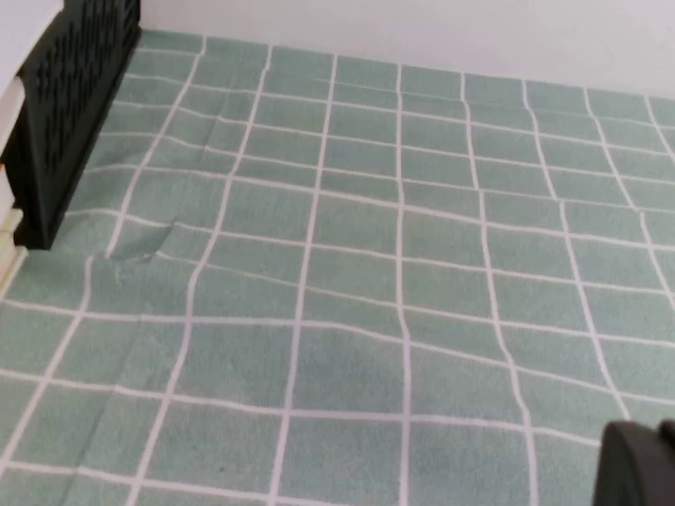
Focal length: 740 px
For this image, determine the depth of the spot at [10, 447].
267 millimeters

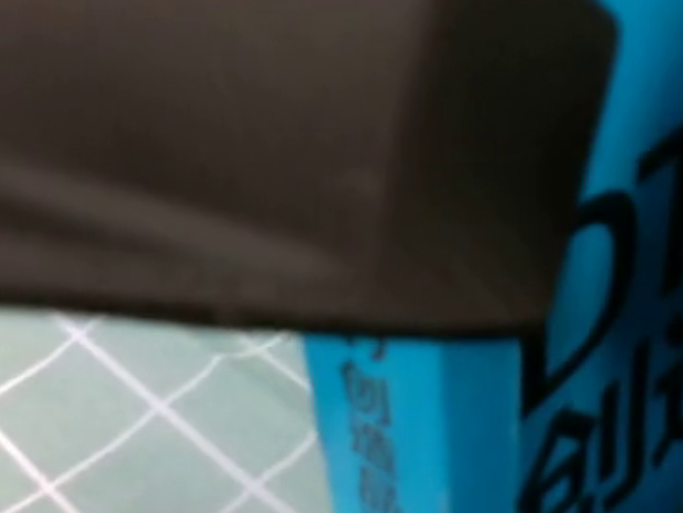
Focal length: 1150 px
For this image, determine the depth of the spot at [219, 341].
373 millimeters

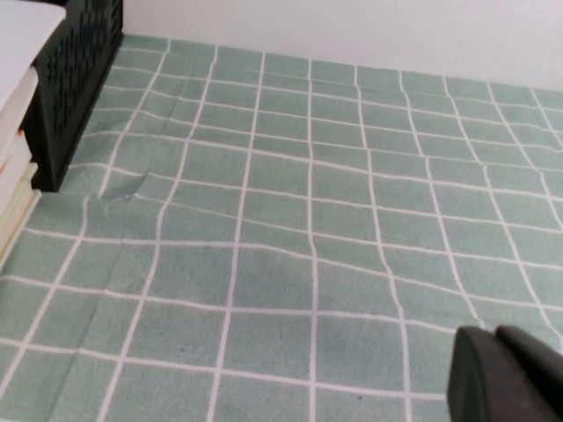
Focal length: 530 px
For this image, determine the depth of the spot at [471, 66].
541 millimeters

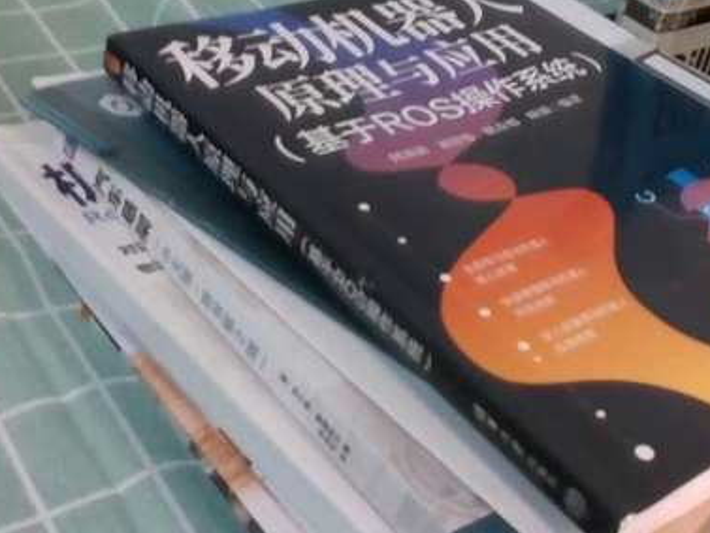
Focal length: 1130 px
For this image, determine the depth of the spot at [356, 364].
299 millimeters

